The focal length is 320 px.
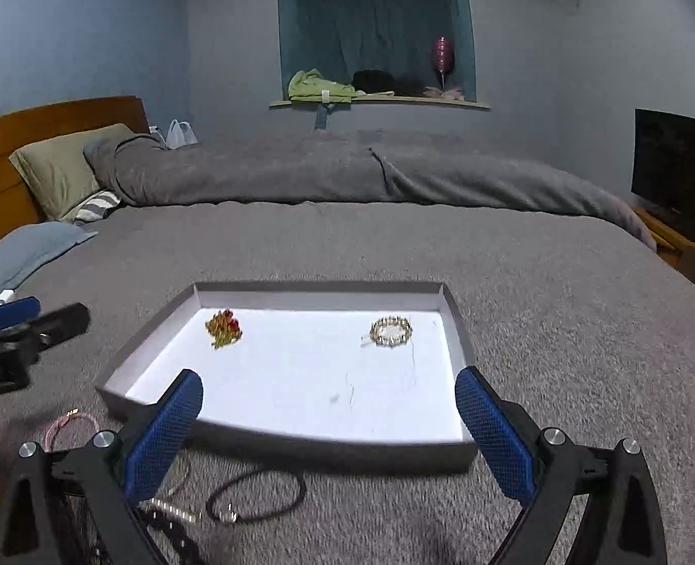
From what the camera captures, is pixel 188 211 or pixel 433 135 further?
pixel 433 135

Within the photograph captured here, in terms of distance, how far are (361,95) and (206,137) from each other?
4.169ft

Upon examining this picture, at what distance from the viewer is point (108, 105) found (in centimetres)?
111.9

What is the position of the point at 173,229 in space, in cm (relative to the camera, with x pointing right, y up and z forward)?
(-40.8, 12.7, 65.4)

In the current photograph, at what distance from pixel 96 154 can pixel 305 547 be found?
4.459 ft

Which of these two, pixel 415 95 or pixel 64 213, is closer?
pixel 64 213

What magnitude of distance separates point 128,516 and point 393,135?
4.362 ft

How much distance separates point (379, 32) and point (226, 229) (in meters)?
2.712

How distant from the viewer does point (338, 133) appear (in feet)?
3.975

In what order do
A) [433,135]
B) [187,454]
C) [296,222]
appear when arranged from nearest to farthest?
1. [187,454]
2. [296,222]
3. [433,135]

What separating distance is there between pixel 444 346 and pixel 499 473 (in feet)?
0.690

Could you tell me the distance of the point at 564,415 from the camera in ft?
0.614

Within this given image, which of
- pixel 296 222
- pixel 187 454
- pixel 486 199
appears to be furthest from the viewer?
pixel 486 199

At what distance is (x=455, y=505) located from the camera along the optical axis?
5.56 inches

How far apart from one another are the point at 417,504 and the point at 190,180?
98.0 centimetres

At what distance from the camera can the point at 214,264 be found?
0.475 meters

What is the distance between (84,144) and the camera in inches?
33.82

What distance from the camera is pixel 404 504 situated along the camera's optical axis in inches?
5.79

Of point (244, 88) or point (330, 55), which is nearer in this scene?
point (244, 88)

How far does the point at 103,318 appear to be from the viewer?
33.9cm

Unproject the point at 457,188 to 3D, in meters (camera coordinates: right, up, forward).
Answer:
(0.266, 0.222, 0.699)

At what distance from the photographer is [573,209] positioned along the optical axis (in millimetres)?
639

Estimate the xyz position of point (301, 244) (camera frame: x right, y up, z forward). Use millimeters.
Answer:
(-77, 64, 525)
